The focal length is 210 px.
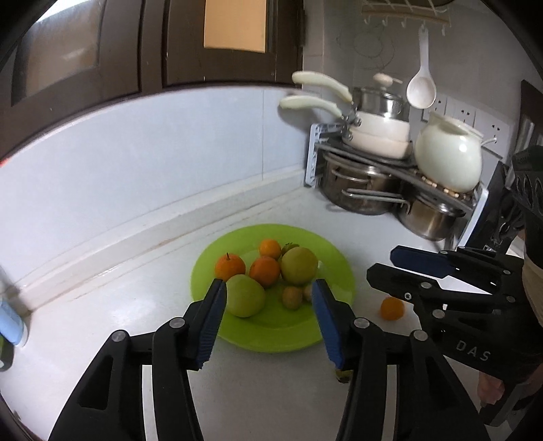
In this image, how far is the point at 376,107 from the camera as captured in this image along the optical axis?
32.8 cm

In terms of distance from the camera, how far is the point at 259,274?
0.816 feet

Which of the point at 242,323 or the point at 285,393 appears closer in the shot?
the point at 285,393

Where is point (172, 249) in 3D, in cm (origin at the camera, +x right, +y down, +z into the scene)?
(-16.5, 3.2, 33.0)

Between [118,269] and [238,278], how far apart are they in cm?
23.0

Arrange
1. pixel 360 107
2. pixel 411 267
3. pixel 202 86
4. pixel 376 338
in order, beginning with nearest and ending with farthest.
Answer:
1. pixel 376 338
2. pixel 411 267
3. pixel 202 86
4. pixel 360 107

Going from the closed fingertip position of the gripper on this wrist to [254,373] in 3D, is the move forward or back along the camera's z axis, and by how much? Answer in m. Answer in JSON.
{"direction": "forward", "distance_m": 0.049}

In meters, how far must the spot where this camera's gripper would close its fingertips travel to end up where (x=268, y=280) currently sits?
0.123

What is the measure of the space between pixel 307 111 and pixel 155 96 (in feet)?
1.113

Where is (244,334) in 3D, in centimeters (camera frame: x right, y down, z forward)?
(-2.6, 11.2, 20.2)

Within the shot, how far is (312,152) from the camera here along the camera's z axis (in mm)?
454

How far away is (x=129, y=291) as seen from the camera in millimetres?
251

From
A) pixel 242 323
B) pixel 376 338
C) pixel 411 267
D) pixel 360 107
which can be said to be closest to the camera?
pixel 376 338

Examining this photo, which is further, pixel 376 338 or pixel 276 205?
pixel 276 205

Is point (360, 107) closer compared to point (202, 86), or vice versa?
point (202, 86)

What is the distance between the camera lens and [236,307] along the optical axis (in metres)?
0.210

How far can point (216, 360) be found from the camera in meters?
0.190

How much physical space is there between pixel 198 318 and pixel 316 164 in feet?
1.548

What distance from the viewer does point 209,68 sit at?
0.298m

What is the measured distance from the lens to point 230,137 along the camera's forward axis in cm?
34.7

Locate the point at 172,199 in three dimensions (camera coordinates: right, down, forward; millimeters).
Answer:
(-167, -53, 330)

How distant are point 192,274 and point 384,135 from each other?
16.53 inches

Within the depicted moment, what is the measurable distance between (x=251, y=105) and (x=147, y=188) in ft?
0.778

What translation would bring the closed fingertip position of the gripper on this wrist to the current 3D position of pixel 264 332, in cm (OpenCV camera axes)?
(-0.5, 7.7, 7.8)

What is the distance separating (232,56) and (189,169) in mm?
257

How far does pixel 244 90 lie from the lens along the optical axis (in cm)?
31.1

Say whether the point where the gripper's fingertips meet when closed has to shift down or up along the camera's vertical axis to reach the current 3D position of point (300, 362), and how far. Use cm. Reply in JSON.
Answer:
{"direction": "down", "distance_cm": 10.8}
